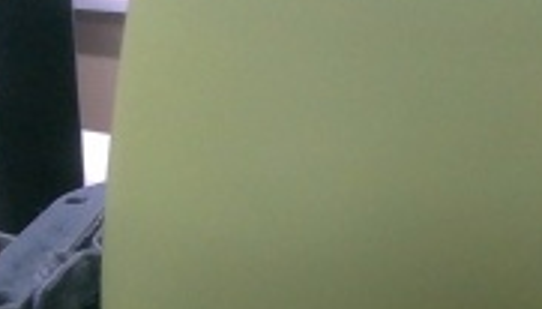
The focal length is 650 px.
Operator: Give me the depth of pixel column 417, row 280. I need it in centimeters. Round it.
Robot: ~5cm.
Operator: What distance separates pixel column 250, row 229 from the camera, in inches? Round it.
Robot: ~2in.
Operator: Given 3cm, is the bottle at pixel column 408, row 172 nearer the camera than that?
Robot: Nope.
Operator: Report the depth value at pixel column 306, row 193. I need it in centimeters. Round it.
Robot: ~5cm.
